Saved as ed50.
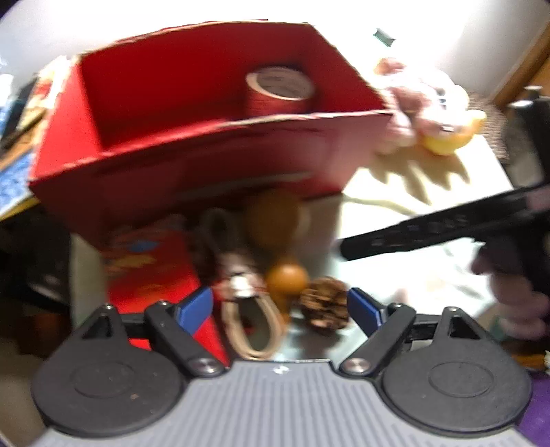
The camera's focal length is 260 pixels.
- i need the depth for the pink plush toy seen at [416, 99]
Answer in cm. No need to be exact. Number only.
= 28
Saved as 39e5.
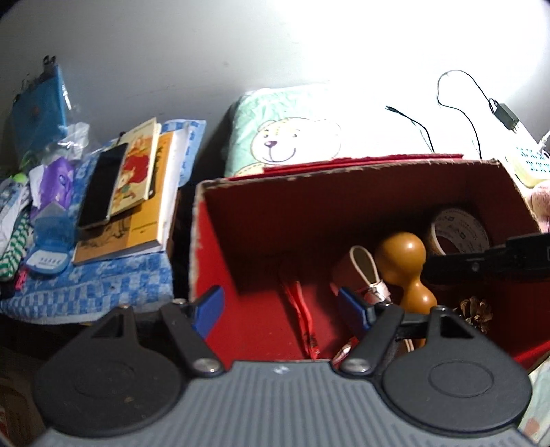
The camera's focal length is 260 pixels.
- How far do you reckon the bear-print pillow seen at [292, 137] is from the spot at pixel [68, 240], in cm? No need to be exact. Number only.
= 44
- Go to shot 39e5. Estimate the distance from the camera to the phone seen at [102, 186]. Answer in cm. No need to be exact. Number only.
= 34
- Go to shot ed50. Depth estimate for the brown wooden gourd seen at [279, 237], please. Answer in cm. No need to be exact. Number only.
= 21
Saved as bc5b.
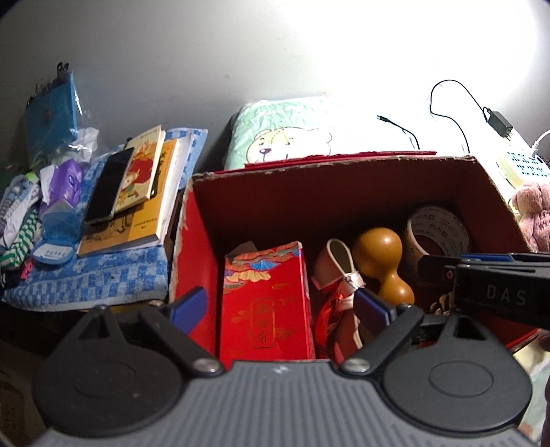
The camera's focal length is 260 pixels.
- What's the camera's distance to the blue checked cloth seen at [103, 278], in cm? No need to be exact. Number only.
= 32
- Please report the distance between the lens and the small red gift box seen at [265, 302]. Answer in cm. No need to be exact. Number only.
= 22
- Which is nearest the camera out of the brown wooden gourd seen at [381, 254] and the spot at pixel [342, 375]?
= spot at pixel [342, 375]
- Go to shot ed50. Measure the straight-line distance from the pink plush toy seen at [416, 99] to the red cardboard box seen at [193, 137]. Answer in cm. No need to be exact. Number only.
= 29
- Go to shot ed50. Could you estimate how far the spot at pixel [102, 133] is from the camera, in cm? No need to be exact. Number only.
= 26
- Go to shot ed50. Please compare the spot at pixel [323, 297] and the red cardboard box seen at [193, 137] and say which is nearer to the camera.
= red cardboard box seen at [193, 137]
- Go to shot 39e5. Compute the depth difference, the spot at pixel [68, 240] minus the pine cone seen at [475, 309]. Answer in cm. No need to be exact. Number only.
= 14
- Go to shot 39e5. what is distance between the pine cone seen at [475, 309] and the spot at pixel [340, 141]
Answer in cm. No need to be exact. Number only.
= 32
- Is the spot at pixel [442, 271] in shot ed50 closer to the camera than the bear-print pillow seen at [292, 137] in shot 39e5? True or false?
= true
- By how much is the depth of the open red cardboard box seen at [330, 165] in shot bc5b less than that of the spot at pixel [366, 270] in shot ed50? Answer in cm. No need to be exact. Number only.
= 5
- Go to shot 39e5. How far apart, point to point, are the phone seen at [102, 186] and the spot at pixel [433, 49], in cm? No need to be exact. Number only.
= 74
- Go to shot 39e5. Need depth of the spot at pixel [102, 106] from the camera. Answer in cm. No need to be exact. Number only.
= 47
